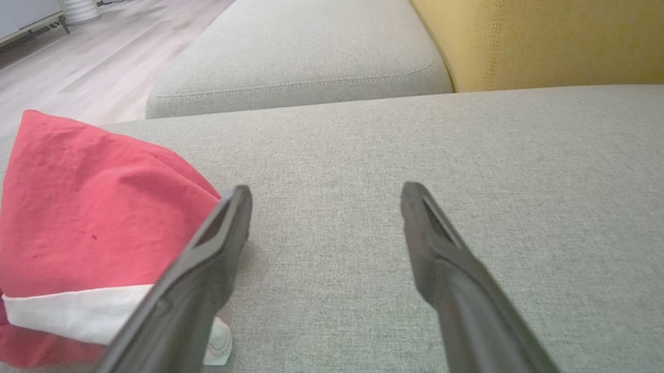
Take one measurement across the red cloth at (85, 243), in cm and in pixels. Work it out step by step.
Real span ≈ 14.2 cm
Edge pixels: (37, 364), (129, 137)
Apparent span = √((129 − 37)² + (364 − 137)²) = 245 px
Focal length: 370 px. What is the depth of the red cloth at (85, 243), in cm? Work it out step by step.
Depth = focal length × real span ÷ apparent span = 370 × 14.2 ÷ 245 = 21.4 cm
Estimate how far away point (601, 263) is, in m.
0.224
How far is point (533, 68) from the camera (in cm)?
52.5
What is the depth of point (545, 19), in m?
0.485
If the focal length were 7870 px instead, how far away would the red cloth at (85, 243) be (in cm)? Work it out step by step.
Depth = focal length × real span ÷ apparent span = 7870 × 14.2 ÷ 245 = 456.1 cm
